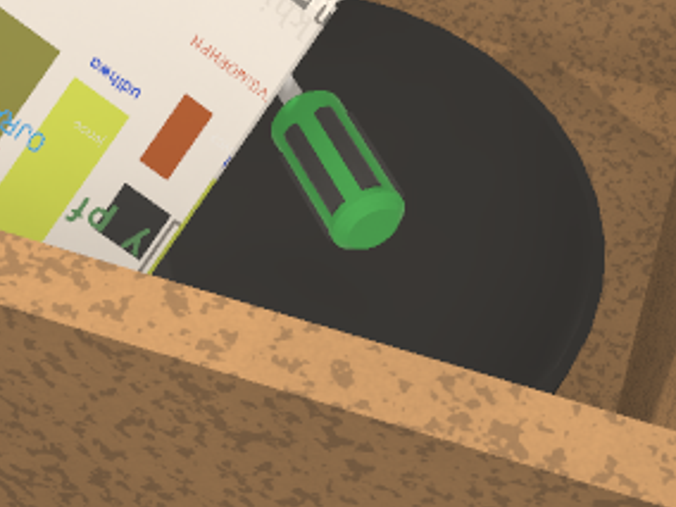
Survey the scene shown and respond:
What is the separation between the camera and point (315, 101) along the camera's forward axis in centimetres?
45.4

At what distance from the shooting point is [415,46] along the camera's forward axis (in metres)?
0.48

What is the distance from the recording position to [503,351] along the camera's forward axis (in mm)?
458

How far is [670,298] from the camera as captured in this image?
1.362 feet

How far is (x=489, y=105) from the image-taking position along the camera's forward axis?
0.47m

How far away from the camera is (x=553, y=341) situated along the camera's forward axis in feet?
1.44

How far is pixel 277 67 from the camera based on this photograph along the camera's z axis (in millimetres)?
245

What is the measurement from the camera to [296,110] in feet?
1.49
